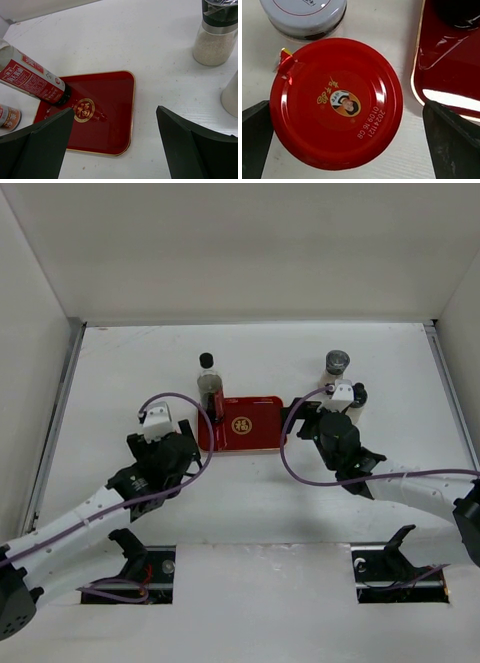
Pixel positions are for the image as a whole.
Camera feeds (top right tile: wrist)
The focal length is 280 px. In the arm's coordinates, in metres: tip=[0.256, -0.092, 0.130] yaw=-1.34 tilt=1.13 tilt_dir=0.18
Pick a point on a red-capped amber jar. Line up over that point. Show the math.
Red-capped amber jar: at (335, 103)
Going straight down, the gripper lands at: (348, 107)
Offset right in the image ~ -0.007 m
Offset up in the image ~ 0.000 m
Image right, in the arm's axes = (cos(yaw), sin(yaw)) = (cos(-1.34), sin(-1.34)) = (0.229, -0.973)
Image up, in the arm's axes = (-sin(yaw), cos(yaw)) = (0.973, 0.229)
Move = offset right * image right + offset up * image up = -0.007 * (0.229, -0.973) + 0.000 * (0.973, 0.229) = (-0.002, 0.007) m
New position = tip + move = (0.256, -0.092) + (-0.002, 0.007) = (0.254, -0.085) m
Distance to move = sqrt((-0.002)**2 + 0.007**2) = 0.007 m
Lined up before the move (within 0.02 m)? 0.007 < 0.02, so yes
